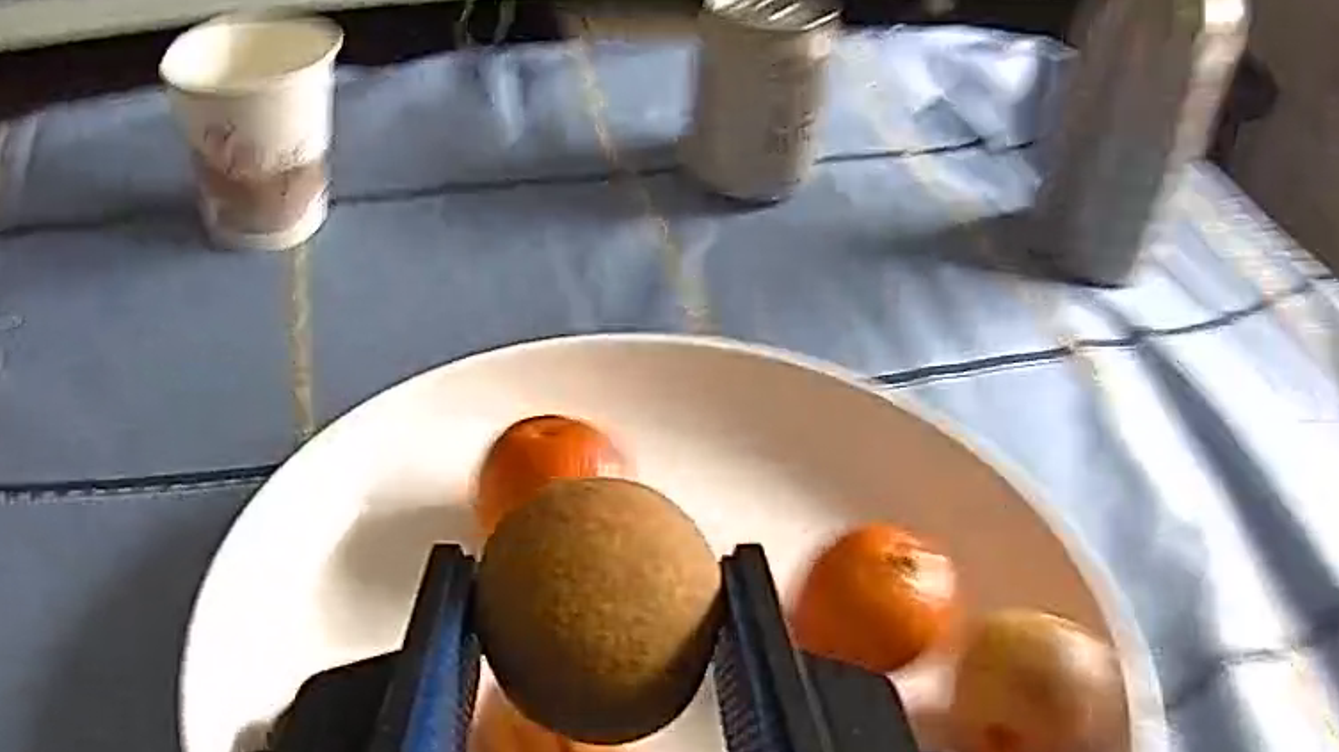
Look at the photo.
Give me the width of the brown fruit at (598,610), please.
~2.5 centimetres
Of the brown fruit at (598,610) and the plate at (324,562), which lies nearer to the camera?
The brown fruit
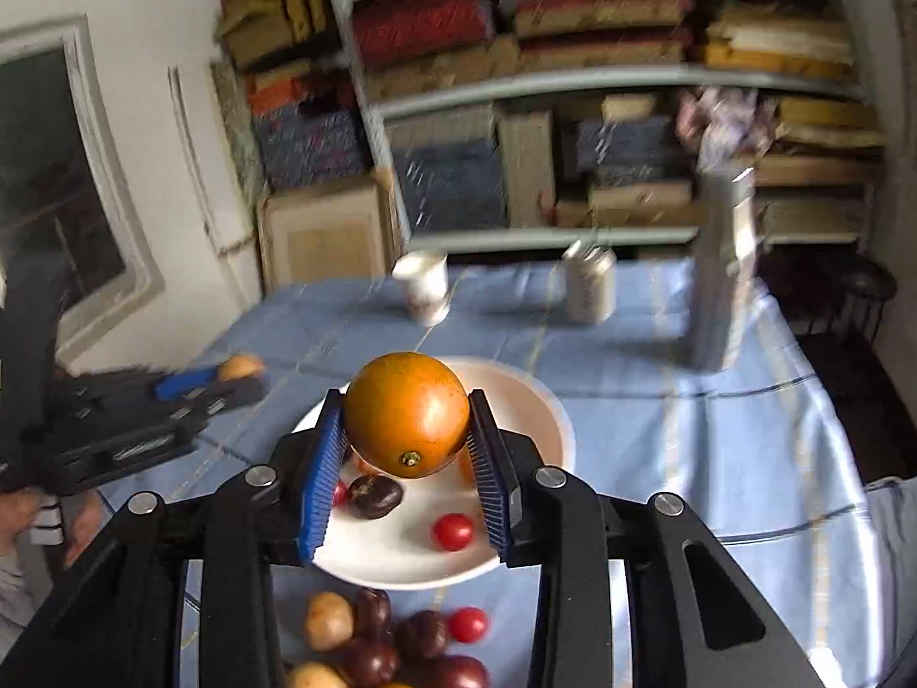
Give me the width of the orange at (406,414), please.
~3.5 centimetres
